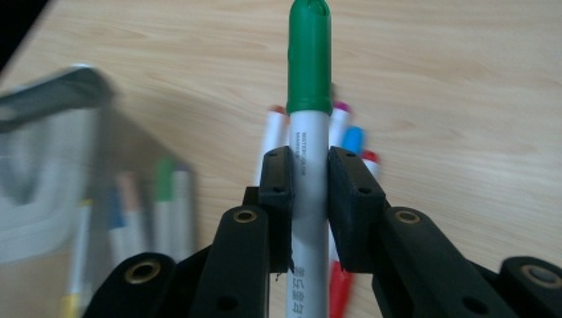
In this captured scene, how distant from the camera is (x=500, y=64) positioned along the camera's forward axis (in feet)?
0.793

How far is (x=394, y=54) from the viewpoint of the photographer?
272mm

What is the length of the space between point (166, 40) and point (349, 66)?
23.7 cm

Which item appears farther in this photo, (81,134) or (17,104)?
(81,134)

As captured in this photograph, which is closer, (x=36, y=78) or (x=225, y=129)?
(x=225, y=129)

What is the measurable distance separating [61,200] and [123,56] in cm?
19.6

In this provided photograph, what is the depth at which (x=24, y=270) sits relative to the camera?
304mm

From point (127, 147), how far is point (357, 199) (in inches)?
12.33

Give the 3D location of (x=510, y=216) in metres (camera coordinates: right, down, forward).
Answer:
(0.164, 0.041, 0.204)

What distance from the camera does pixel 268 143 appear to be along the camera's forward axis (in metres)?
0.260

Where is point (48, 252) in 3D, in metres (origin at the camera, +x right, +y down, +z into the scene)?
(-0.241, 0.097, 0.297)

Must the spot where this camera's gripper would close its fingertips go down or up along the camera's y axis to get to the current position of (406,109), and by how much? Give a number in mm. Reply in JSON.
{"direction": "up", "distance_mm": 50}

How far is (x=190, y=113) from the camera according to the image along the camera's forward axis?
0.315 metres

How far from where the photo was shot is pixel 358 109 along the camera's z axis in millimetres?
263

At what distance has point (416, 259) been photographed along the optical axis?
5.8 centimetres

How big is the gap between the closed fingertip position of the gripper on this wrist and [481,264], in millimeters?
171

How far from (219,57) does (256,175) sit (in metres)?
0.154

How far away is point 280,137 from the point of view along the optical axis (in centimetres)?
26.3

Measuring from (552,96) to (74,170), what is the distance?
46.2cm

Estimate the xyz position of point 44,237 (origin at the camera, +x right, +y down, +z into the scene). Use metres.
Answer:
(-0.251, 0.084, 0.303)

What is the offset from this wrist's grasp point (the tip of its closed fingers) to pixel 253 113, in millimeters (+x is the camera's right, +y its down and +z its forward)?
(-36, -52, 180)

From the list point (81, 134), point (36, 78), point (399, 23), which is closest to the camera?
point (399, 23)

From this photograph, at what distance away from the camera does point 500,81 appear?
23.7 cm

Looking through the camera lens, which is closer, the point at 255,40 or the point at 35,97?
the point at 35,97

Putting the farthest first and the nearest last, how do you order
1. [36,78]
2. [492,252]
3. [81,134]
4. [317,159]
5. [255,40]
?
[36,78] → [81,134] → [255,40] → [492,252] → [317,159]

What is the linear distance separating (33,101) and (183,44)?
0.189m

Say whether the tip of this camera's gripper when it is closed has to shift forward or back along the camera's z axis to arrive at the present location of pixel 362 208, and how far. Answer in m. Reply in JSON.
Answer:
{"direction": "back", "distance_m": 0.036}
